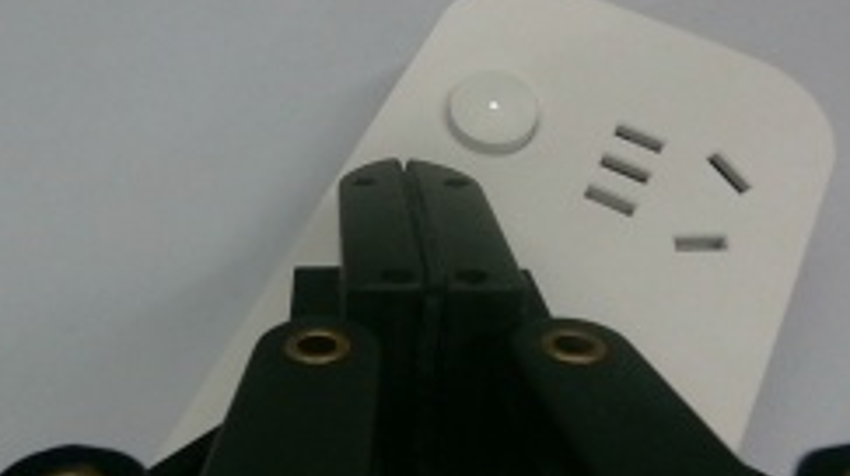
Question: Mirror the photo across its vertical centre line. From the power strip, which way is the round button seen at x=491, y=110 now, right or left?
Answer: right

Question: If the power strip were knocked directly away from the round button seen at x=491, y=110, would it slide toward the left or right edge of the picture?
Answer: right

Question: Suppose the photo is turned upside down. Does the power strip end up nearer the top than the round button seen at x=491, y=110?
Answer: yes

